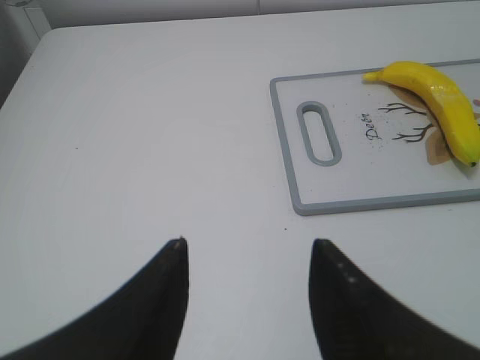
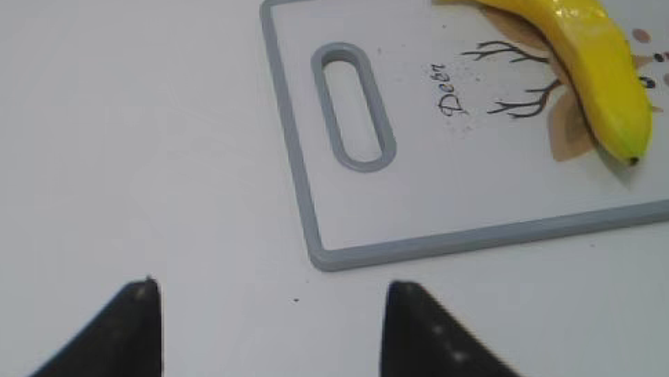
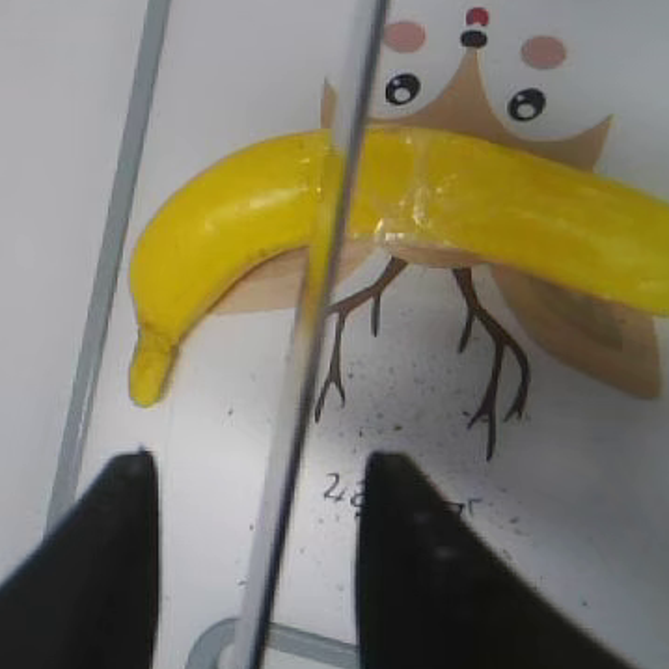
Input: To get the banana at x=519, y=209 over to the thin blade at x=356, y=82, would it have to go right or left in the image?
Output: left
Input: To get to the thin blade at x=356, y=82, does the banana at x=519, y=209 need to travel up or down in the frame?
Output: up
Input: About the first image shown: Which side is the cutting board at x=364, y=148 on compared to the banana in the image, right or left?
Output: left
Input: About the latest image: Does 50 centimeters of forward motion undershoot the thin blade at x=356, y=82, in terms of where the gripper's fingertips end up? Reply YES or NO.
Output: NO
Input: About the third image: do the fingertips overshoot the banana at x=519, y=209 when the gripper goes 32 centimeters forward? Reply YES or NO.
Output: YES
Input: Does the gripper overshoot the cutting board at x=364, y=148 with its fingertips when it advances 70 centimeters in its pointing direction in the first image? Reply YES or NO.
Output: YES
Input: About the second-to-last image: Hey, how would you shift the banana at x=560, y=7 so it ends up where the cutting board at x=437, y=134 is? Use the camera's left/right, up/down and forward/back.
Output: left 8.7 centimeters, down 8.6 centimeters and back 2.1 centimeters
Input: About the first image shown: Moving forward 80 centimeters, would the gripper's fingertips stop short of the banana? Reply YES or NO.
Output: NO
